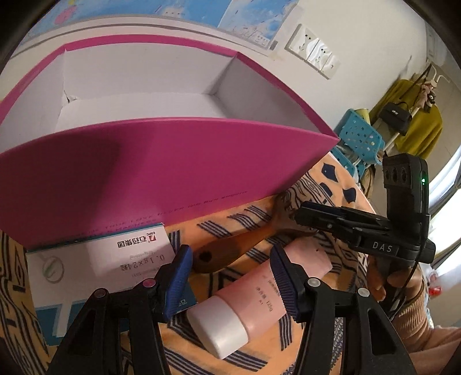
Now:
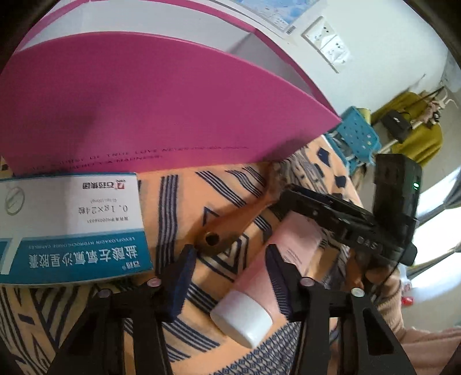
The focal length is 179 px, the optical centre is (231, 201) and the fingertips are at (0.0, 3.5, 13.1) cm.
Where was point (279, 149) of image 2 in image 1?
[283, 181]
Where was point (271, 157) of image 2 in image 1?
[277, 190]
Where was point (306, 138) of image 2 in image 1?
[309, 165]
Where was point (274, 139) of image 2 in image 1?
[277, 175]
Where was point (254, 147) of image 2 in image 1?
[260, 187]
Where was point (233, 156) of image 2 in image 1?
[244, 199]
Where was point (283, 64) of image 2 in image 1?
[272, 88]
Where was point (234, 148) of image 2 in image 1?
[243, 192]
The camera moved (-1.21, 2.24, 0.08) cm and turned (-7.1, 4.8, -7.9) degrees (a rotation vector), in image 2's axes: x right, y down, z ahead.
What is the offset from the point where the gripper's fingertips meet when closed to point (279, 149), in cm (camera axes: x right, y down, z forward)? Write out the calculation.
In image 1: (283, 181)
Lens distortion: too large to triangulate
Depth by eye ~ 19.7 cm
Right of the camera ~ 5.6 cm
Down from the camera ~ -6.0 cm
From the fingertips = (right, down, depth) - fingertips = (5.6, -6.0, 19.7) - (0.0, 3.5, 13.1) = (5.6, -9.5, 6.6) cm
If I closed now, would that point be between the fingertips? no
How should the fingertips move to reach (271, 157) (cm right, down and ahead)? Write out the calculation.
In image 1: (277, 190)
Lens distortion: too large to triangulate
Depth by eye ~ 21.6 cm
Right of the camera ~ 5.0 cm
Down from the camera ~ -5.5 cm
From the fingertips = (right, down, depth) - fingertips = (5.0, -5.5, 21.6) - (0.0, 3.5, 13.1) = (5.0, -9.0, 8.5) cm
If I closed now, would that point be between the fingertips? no
